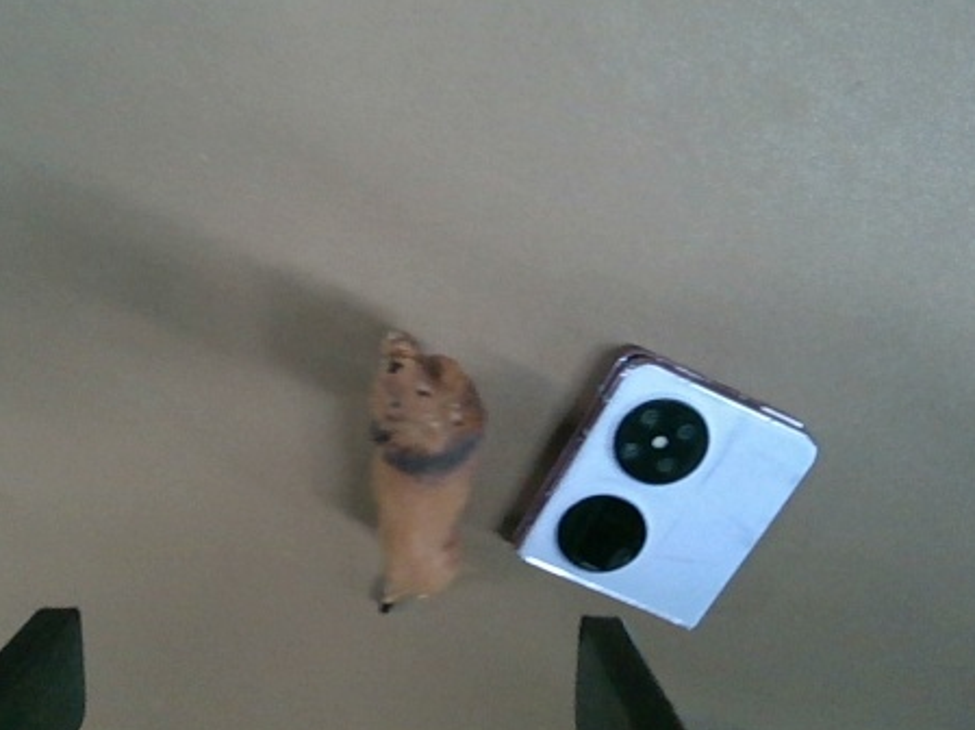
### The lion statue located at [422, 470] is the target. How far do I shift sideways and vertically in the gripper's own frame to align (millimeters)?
right by 21 mm / up by 23 mm

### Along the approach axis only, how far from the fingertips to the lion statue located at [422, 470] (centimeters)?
roughly 6.9 cm

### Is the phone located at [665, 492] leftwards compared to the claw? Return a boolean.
false

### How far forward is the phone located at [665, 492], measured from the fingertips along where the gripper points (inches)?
roughly 4.5 in

